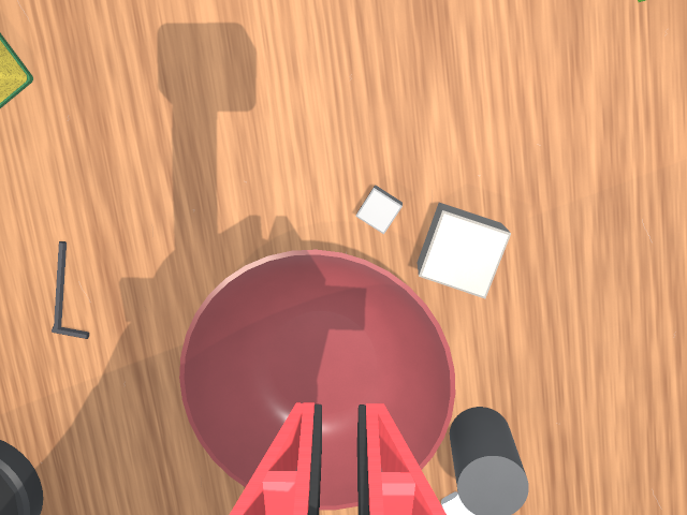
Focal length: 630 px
In this image, the depth of the cube @ (379,209) is roughly 0.383 meters.
As for the cylinder @ (486,464) and the hex key @ (60,297), the farther away is the hex key.
The depth of the spot at (485,48) is 0.377 meters.
The camera is separated from the bowl @ (318,355) by 0.424 meters.
Measured from the camera, the spot at (385,143) is 0.394 meters away.
